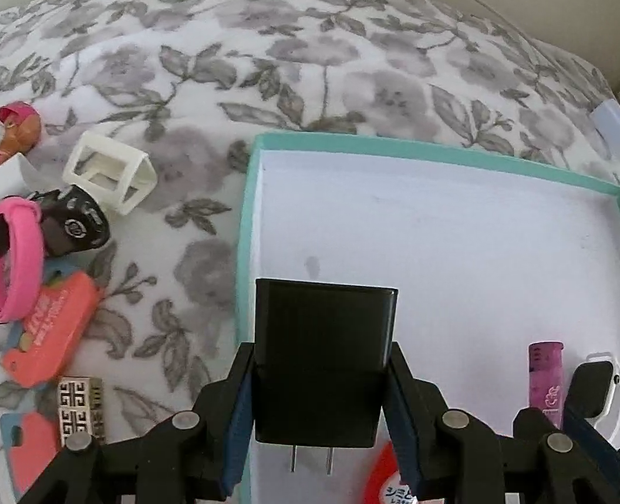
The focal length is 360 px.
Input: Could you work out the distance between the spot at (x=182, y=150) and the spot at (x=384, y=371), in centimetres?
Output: Somewhere around 17.4 cm.
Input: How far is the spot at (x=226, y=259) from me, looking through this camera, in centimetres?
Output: That's 18.6 cm.
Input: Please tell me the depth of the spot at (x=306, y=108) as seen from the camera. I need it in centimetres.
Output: It's roughly 23.1 cm from the lens.
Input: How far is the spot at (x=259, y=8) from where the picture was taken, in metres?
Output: Somewhere near 0.277 m.
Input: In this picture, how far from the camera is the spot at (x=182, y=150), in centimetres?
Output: The spot at (x=182, y=150) sits about 20.4 cm away.
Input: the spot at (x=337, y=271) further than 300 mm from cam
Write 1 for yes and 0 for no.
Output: 0
